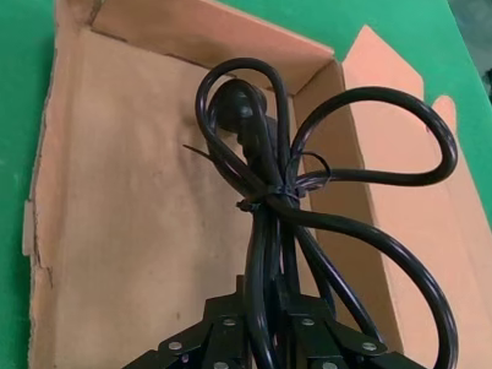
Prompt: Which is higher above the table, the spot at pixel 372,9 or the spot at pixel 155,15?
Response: The spot at pixel 155,15

